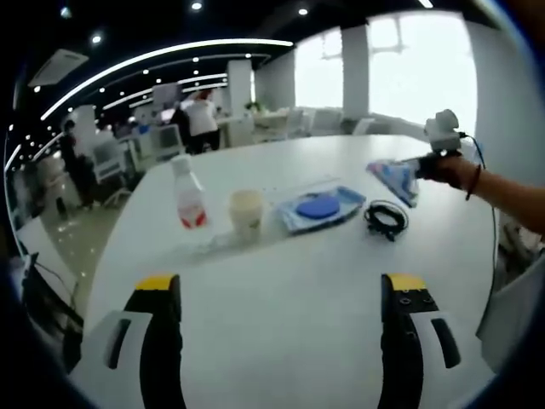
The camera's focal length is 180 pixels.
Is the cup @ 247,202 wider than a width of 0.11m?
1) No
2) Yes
1
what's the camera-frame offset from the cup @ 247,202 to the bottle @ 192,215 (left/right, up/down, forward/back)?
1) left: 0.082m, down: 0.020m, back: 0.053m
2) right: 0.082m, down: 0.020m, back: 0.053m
1
